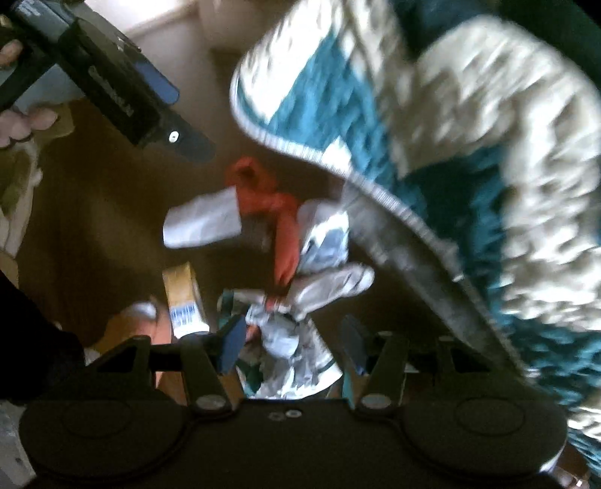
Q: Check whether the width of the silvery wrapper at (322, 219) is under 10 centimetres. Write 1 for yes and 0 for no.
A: 1
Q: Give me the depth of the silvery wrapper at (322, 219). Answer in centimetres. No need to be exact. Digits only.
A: 36
